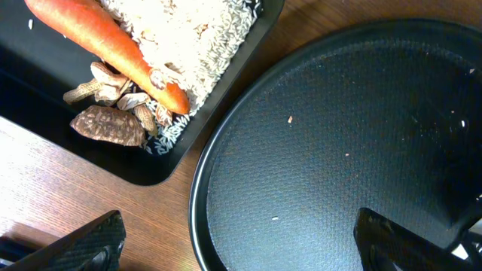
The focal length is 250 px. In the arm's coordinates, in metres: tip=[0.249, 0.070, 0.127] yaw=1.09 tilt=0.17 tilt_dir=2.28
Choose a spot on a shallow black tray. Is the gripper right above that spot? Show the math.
Shallow black tray: at (143, 169)
Spot straight below the gripper: (230, 131)
Error right in the picture ≈ -0.075 m
Error up in the picture ≈ -0.029 m
Picture right, in the arm's axes = (cos(yaw), sin(yaw)) = (cos(1.09), sin(1.09)) = (0.462, 0.887)
Picture up, in the arm's axes = (-sin(yaw), cos(yaw)) = (-0.887, 0.462)
Move = error right × picture right + error up × picture up = -0.075 × (0.462, 0.887) + (-0.029) × (-0.887, 0.462) = (-0.009, -0.080) m
New position = tip + move = (0.249, 0.070) + (-0.009, -0.080) = (0.240, -0.010) m
Distance to move = √((-0.009)² + (-0.080)²) = 0.081 m
Lined up (within 0.02 m)? 0.081 ≥ 0.02, so no
